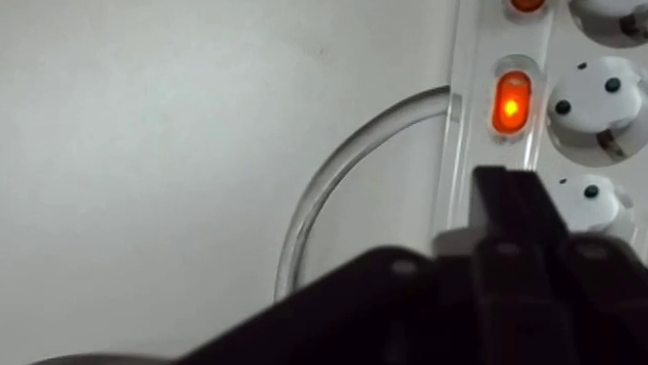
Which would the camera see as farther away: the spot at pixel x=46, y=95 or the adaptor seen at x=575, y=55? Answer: The farther one is the spot at pixel x=46, y=95.
